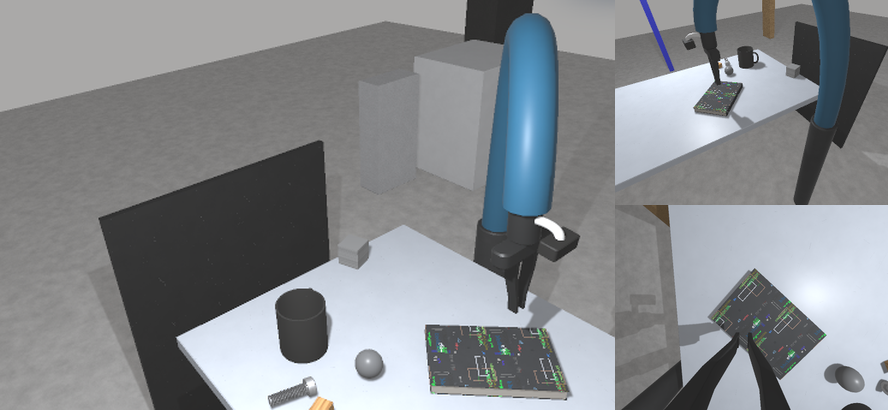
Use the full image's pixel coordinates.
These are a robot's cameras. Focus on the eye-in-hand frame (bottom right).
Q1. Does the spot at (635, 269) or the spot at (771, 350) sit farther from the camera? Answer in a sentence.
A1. My answer is the spot at (635, 269).

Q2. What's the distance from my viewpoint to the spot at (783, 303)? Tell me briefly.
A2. About 238 millimeters.

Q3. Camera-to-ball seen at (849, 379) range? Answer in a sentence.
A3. Its depth is about 226 millimeters.

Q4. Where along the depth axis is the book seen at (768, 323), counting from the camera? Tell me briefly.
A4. Somewhere near 243 millimeters.

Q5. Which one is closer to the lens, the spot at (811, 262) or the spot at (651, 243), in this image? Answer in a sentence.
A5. The spot at (811, 262) sits closer.

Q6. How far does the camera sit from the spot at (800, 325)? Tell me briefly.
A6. Close to 241 millimeters.

